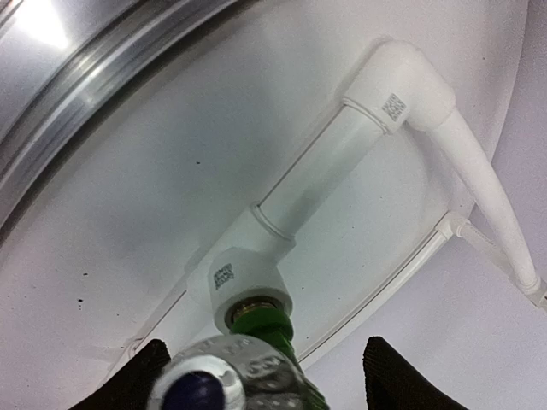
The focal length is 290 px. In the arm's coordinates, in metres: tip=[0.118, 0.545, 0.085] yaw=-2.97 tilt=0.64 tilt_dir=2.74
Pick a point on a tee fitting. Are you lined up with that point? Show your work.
Tee fitting: pixel (235, 283)
Going straight down, the gripper lands at: (183, 209)
Gap right in the picture: about 0.005 m
Gap up in the picture: about -0.012 m
Picture right, in the arm's axes = (cos(yaw), sin(yaw)) = (cos(-2.97), sin(-2.97)) = (-0.985, -0.171)
Picture up, in the arm's axes = (-sin(yaw), cos(yaw)) = (0.171, -0.985)
Move = gap right * picture right + gap up * picture up = 0.005 * (-0.985, -0.171) + (-0.012) * (0.171, -0.985) = (-0.007, 0.011) m
New position = tip + move = (0.118, 0.545) + (-0.007, 0.011) = (0.111, 0.556) m
Length of the move = sqrt((-0.007)^2 + 0.011^2) = 0.013 m
Lined up (within 0.02 m)? 0.013 < 0.02, so yes
